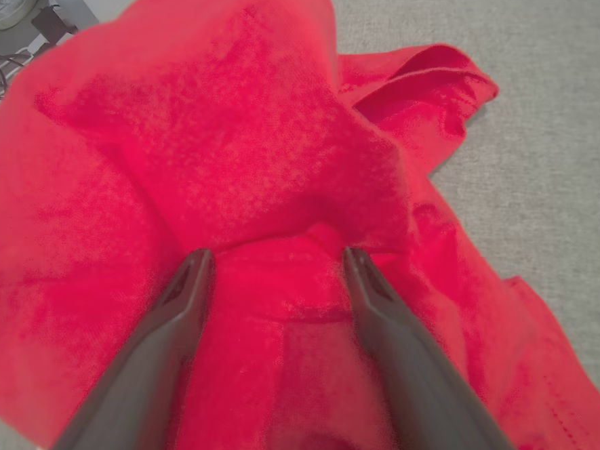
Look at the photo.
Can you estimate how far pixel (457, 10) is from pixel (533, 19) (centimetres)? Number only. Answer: 4.6
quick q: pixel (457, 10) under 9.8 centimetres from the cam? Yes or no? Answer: no
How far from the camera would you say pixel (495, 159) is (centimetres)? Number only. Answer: 16.5
